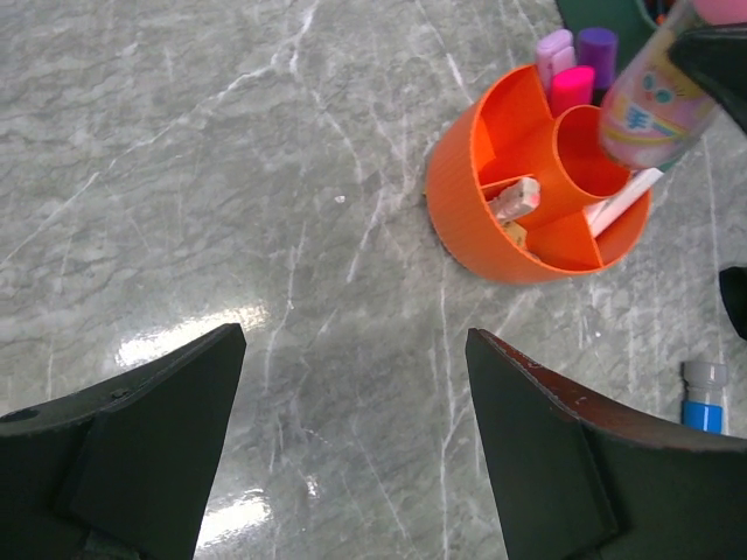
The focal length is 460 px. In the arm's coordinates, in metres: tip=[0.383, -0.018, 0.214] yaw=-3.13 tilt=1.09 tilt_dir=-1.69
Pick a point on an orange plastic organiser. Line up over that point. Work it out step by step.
Orange plastic organiser: at (507, 139)
Where the gripper would land: (302, 355)
Error right in the image: about 0.144 m
Error up in the image: about 0.164 m
Image right, in the arm's axes = (cos(yaw), sin(yaw)) = (cos(-3.13), sin(-3.13)) = (-1.000, -0.012)
Image up, in the arm's axes = (-sin(yaw), cos(yaw)) = (0.012, -1.000)
Move = error right * image right + error up * image up = 0.144 * (-1.000, -0.012) + 0.164 * (0.012, -1.000) = (-0.142, -0.166) m
Target = tip + move = (0.383, -0.018) + (-0.142, -0.166) = (0.241, -0.184) m
Length of the move = sqrt((-0.142)^2 + (-0.166)^2) = 0.218 m
Lined up before moving (within 0.02 m)? 0.218 >= 0.02, so no
